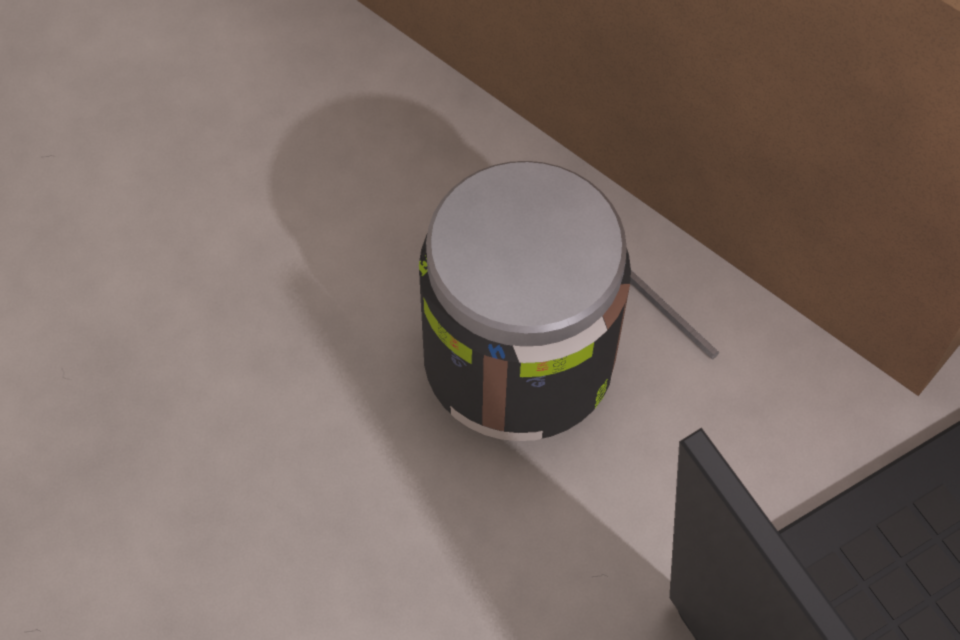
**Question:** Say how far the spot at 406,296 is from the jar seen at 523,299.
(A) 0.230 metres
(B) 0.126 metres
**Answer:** B

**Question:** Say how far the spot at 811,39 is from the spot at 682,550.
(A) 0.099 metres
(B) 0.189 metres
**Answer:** B

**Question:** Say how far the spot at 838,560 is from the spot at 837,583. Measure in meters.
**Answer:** 0.010 metres

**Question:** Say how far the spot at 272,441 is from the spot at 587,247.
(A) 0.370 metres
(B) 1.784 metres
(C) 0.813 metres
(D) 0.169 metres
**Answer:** D

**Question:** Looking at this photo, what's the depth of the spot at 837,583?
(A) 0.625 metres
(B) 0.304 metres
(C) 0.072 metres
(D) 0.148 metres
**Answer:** A

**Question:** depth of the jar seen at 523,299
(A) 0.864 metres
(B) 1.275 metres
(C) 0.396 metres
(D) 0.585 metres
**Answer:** D

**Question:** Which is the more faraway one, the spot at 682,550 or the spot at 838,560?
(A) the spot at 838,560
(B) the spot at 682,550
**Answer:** A

